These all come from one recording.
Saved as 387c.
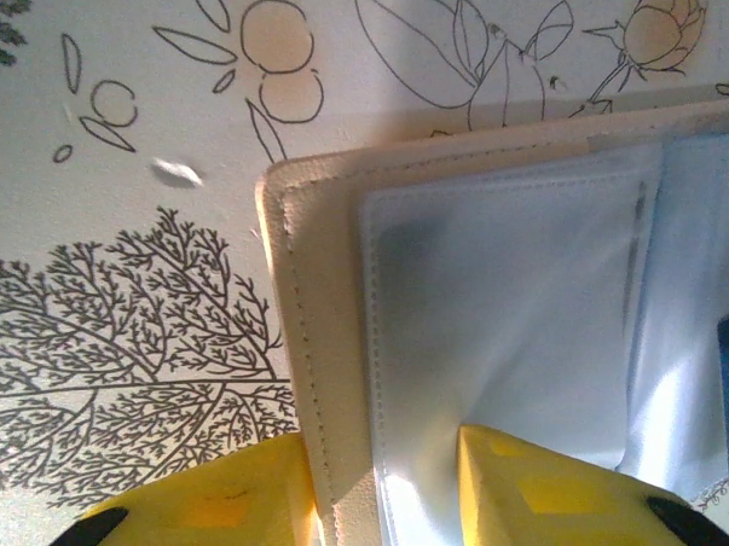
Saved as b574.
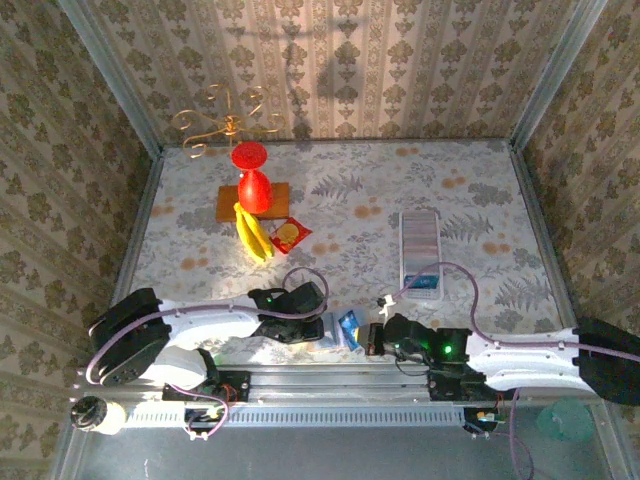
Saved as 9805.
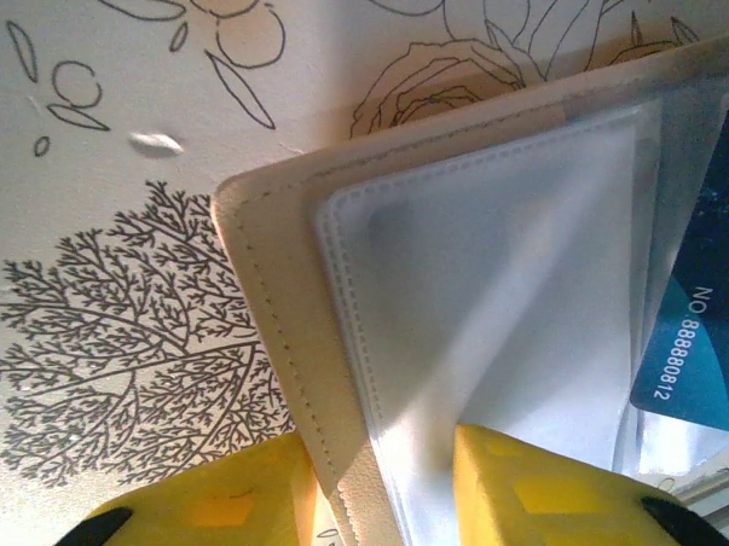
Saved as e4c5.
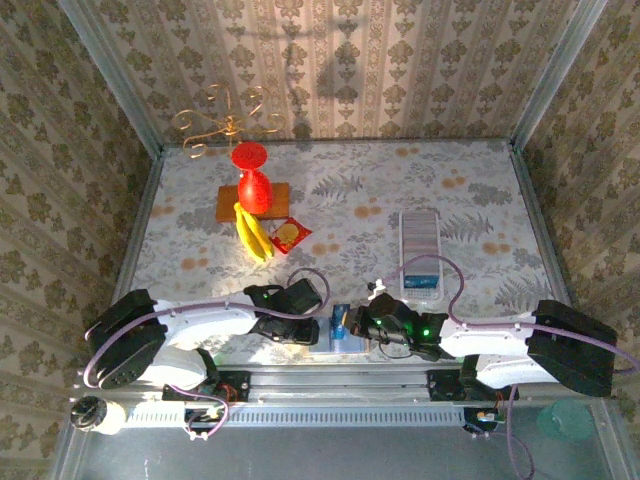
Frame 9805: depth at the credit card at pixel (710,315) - 8.3 cm
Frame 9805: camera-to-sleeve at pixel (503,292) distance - 8.2 cm
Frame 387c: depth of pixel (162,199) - 7.1 cm
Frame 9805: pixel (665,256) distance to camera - 9.1 cm
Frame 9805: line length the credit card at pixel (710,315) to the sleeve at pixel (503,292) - 3.9 cm
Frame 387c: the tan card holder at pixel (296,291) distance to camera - 7.4 cm
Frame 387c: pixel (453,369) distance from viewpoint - 8.5 cm
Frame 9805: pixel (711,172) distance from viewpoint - 7.5 cm
